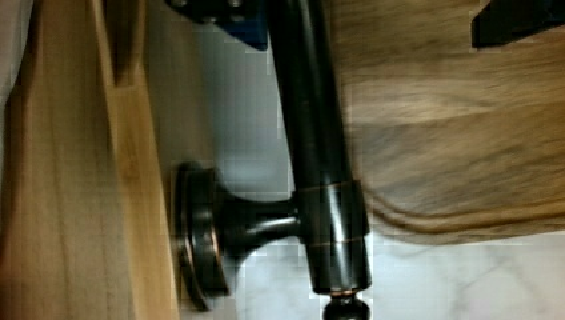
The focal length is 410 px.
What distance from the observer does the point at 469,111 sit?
0.710ft

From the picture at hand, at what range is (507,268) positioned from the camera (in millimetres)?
225

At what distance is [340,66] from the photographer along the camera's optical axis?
219 mm

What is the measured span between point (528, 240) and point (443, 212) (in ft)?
0.18

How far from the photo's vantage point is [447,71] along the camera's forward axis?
0.22 metres

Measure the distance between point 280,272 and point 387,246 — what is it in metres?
0.06

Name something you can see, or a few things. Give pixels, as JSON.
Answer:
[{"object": "bar", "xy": [313, 134]}]

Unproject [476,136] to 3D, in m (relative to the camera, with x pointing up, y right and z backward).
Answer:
(0.010, 0.098, -0.216)

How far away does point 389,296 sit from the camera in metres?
0.23

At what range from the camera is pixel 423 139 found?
21.6 cm

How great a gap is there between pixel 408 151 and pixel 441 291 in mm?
79

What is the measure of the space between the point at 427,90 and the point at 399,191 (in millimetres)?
56

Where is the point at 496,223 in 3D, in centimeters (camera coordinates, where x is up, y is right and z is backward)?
(-3.5, 10.7, -21.4)

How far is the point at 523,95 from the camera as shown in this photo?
0.709ft

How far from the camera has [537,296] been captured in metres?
0.22
